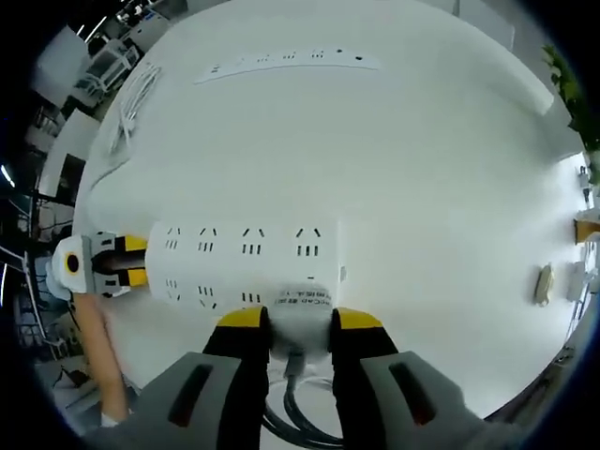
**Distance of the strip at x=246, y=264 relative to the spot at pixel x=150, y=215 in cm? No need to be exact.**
18 cm

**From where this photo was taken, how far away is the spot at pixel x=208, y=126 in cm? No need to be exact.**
22 cm

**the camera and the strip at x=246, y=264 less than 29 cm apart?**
yes

